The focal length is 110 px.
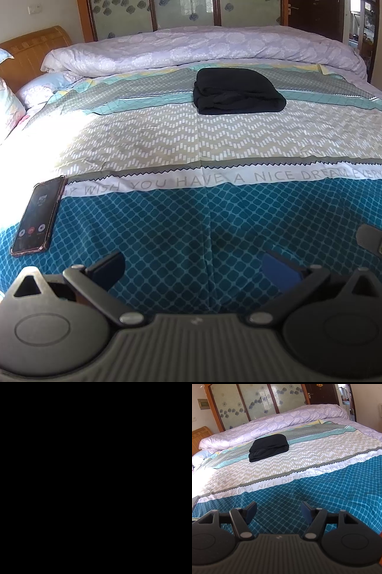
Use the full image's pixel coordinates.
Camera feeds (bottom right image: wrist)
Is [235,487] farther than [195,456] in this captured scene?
No

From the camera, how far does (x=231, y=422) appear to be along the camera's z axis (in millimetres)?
1973

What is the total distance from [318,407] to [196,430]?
1.871m

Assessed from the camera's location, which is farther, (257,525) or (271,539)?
(257,525)

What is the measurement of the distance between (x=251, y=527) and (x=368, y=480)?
1.067 feet

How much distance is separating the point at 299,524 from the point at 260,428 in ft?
3.701

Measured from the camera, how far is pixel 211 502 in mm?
334

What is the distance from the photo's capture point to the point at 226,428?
6.690 feet

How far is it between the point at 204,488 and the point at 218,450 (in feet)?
2.977

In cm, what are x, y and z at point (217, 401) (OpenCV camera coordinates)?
(-151.0, -174.1, 158.2)

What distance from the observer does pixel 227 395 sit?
61.61 inches

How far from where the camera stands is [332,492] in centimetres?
25.2

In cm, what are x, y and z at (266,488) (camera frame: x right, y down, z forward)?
(-6.3, 2.9, 33.3)

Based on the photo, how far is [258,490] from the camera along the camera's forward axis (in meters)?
0.332

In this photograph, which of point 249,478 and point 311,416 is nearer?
point 249,478

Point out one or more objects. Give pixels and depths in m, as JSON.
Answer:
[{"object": "lilac duvet", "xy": [280, 423], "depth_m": 1.055}, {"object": "bedspread", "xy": [332, 489], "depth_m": 0.262}, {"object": "wooden headboard", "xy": [193, 436], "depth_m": 1.125}]

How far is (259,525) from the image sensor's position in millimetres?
214

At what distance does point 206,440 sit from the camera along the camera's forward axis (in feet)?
3.503
